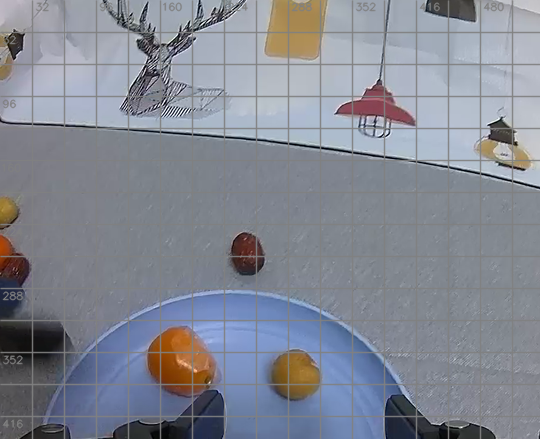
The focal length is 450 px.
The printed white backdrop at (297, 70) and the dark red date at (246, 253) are 254 mm apart.
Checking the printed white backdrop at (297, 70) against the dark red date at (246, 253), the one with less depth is the dark red date.
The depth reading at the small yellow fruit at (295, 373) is 233 mm.
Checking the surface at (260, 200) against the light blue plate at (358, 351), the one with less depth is the light blue plate at (358, 351).
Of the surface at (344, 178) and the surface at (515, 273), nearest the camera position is the surface at (515, 273).
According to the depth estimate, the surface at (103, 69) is 524 mm from the camera.
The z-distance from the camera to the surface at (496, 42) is 433 mm.
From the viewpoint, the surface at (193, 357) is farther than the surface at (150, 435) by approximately 142 mm.
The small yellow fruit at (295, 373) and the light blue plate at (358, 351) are 37 mm apart.
